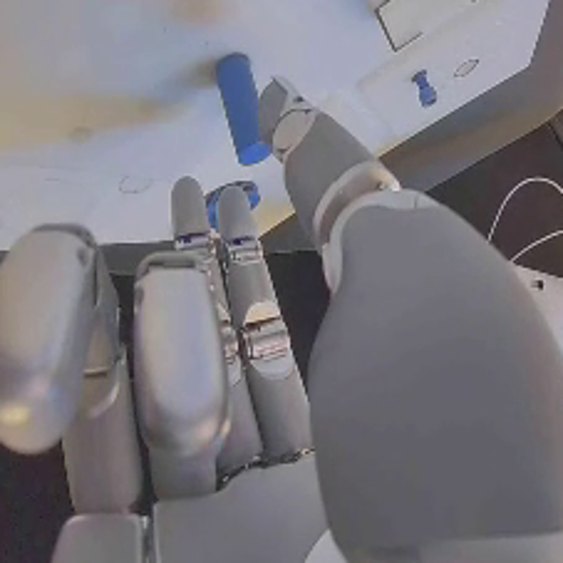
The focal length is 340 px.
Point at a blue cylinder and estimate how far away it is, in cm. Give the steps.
Location: (236, 78)
Edge pixels: (228, 55), (256, 163)
Span in the image = sqrt((256 - 228)^2 + (163 - 55)^2) = 112 px
Actual span: about 4.4 cm
Distance from the camera = focal length * actual span / span in the image = 340 * 4.4 / 112 = 13.4 cm
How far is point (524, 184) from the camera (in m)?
0.686
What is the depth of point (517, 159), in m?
0.687
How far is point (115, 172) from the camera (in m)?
0.186
